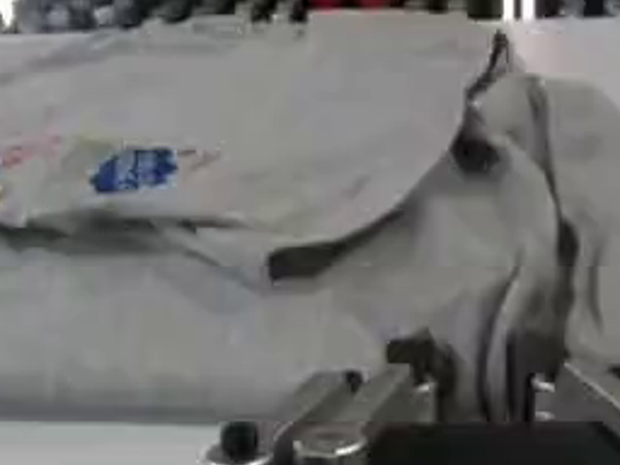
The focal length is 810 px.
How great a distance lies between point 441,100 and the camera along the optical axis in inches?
14.96

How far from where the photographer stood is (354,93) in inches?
16.35

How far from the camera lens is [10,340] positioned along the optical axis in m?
0.271

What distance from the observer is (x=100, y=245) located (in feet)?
1.045

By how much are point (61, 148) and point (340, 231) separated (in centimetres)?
16.2

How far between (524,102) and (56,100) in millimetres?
259

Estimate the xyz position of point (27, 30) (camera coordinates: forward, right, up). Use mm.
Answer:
(1418, -461, 339)

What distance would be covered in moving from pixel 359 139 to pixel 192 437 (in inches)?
6.84

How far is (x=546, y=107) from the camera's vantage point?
365mm

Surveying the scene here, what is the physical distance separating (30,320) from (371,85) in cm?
21.4

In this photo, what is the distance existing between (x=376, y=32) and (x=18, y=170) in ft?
0.737

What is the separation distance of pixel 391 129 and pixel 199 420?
175 mm

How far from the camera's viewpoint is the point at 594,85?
40.8cm

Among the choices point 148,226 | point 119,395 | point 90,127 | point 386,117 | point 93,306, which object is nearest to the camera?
point 119,395

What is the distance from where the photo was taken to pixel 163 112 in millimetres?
434

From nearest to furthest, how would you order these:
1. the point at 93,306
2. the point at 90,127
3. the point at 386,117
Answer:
1. the point at 93,306
2. the point at 386,117
3. the point at 90,127

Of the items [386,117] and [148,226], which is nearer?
[148,226]

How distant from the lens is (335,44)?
1.587 ft

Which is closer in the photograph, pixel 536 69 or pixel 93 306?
pixel 93 306

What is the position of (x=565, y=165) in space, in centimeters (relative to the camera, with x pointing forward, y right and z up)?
(32.4, 10.7, 2.8)

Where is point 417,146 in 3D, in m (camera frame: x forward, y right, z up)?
(0.341, 0.047, 0.037)

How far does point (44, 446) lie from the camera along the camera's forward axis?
0.234 m
